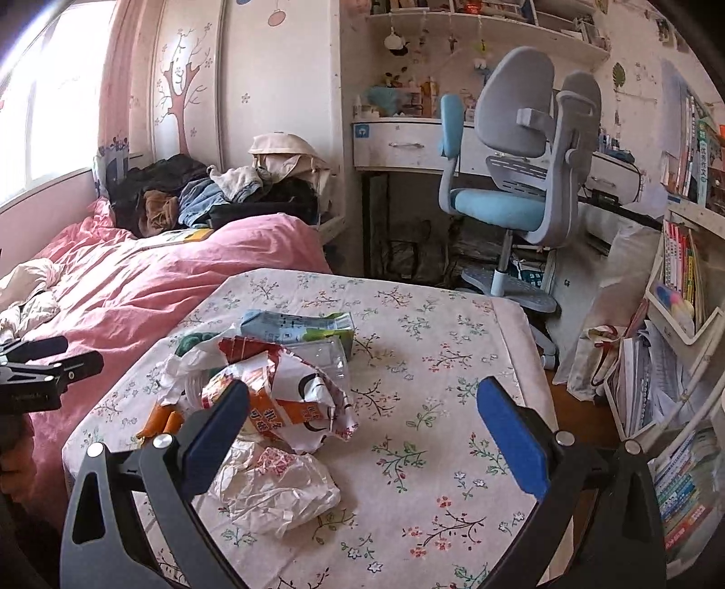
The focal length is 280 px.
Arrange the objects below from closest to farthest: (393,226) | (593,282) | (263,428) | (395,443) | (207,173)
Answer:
1. (263,428)
2. (395,443)
3. (593,282)
4. (207,173)
5. (393,226)

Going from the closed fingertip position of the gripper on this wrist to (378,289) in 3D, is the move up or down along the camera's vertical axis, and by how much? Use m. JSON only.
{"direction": "up", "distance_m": 0.061}

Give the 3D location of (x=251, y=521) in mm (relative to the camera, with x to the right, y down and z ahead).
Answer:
(-84, 164, 151)

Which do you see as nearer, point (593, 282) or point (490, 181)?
point (593, 282)

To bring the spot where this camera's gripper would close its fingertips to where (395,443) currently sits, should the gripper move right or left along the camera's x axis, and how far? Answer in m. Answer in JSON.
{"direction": "right", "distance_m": 0.028}

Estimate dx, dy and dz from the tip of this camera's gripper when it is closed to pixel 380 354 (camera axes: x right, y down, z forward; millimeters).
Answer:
(21, 23, 202)

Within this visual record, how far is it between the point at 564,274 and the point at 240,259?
1.066 m

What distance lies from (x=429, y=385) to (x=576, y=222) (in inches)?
22.29

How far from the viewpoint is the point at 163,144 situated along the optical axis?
1.139 m

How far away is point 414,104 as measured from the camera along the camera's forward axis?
110.4 cm

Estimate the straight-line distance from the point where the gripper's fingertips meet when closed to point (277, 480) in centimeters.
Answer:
12.2

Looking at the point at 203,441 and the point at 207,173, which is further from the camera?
the point at 207,173

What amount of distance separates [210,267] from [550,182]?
0.756 metres

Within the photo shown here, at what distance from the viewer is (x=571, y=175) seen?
0.460m

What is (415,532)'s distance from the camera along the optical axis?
14.9 centimetres

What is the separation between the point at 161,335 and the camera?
350mm

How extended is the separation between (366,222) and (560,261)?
2.841ft

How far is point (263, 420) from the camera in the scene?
7.95 inches

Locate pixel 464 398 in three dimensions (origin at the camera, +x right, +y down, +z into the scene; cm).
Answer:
(10.6, 9.7, 26.3)

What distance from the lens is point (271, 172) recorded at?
3.080ft

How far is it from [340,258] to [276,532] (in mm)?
1055

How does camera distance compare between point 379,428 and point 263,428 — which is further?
point 379,428

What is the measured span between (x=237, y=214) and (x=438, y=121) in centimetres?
77.8

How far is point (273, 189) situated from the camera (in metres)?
0.925

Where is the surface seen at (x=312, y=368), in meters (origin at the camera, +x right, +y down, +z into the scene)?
(-0.038, 0.049, 0.207)

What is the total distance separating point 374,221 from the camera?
135.1 centimetres

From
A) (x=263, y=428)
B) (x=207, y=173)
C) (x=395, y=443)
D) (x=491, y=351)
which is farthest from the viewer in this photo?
(x=207, y=173)
